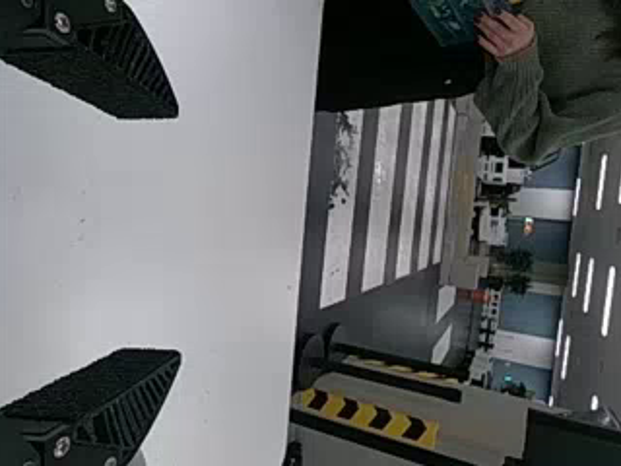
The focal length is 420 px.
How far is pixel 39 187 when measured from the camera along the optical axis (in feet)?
1.054

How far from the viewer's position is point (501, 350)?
1352.3 centimetres

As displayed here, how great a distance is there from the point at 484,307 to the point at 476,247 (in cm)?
519.0

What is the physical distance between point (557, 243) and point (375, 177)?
1229.8cm

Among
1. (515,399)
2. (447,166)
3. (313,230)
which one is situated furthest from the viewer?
(447,166)

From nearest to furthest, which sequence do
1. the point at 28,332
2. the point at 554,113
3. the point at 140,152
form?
the point at 28,332 < the point at 140,152 < the point at 554,113

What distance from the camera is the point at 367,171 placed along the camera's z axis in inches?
121.52

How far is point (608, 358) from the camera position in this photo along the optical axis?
6737 millimetres

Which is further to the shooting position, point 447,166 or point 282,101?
point 447,166

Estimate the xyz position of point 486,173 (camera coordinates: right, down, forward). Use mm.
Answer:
(3653, -1234, 8563)

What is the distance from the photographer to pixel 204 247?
0.488m

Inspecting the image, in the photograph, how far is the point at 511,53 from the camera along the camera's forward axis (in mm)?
846

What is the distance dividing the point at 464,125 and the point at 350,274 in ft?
15.201

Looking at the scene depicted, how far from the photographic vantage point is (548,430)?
134.2 cm

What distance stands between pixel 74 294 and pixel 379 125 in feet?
10.070

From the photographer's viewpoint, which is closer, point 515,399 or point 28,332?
point 28,332

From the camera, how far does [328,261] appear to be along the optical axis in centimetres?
264.6

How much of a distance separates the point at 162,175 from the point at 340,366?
2.127 m

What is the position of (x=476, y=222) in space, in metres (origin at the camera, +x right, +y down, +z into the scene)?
(3.529, -0.229, 8.780)

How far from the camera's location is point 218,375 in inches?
21.11

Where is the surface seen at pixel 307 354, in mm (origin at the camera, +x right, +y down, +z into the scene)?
(-14, 701, 2443)

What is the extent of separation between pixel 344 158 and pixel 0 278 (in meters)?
2.461

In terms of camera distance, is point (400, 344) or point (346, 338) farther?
point (400, 344)
